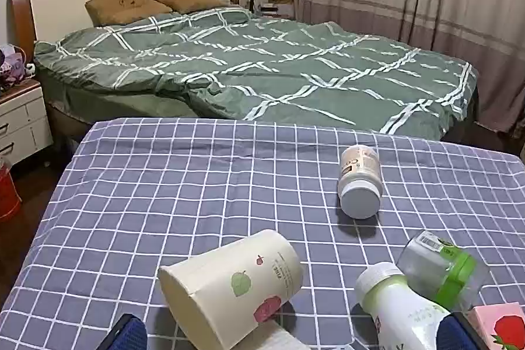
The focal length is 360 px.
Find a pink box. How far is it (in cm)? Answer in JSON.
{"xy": [506, 330], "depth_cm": 21.7}
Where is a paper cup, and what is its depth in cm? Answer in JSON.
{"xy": [220, 293], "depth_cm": 21.1}
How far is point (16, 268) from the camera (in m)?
1.159
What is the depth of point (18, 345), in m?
0.213
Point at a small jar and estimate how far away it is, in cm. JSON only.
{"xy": [360, 191], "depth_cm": 34.3}
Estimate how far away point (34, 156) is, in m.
1.614
